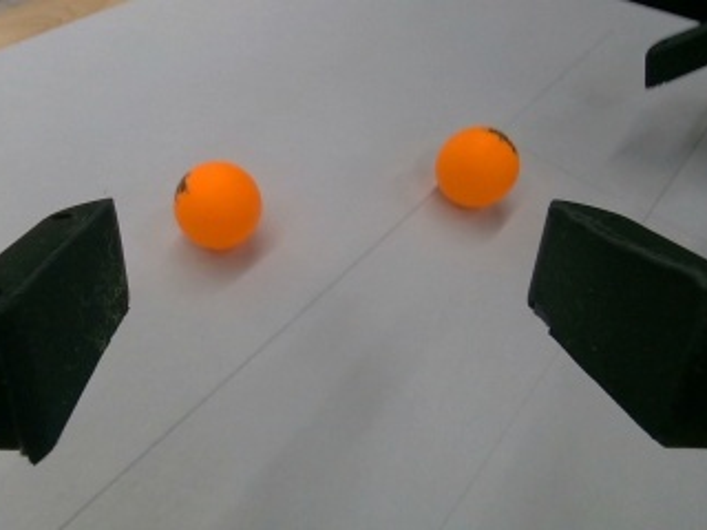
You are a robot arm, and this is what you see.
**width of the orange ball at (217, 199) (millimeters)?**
36 millimeters

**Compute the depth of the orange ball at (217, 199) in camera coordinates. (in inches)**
Roughly 8.1 inches from the viewpoint.

